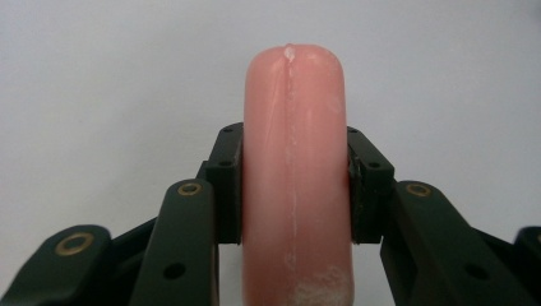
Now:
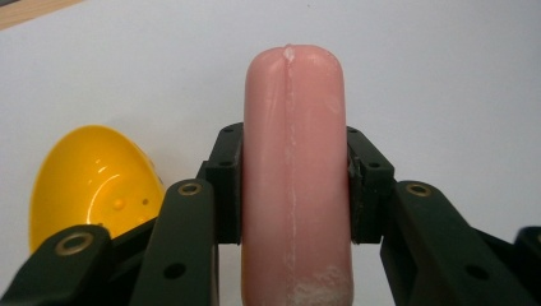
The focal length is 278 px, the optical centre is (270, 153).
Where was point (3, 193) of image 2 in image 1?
out of view
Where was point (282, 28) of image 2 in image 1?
out of view
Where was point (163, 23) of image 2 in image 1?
out of view
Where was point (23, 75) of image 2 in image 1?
out of view
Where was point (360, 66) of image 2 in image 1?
[179, 12]
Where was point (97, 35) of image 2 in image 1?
out of view
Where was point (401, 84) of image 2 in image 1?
[243, 29]
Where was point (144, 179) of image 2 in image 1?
out of view
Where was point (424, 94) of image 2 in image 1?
[277, 39]
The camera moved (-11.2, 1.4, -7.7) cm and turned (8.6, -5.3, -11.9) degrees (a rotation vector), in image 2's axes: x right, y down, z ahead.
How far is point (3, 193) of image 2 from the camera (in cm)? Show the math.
Match in image 1: out of view, so can't triangulate
Depth by eye: about 21.1 cm
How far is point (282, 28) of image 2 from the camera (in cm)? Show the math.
Match in image 1: out of view, so can't triangulate
Depth by eye: about 28.4 cm
